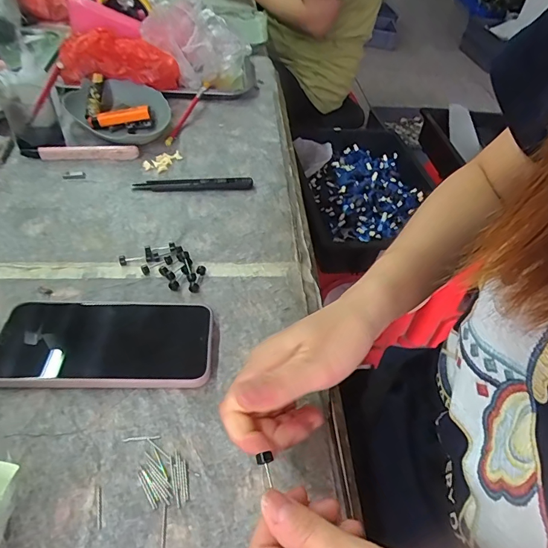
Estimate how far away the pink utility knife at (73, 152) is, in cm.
54.1
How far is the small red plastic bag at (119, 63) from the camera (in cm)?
65.8
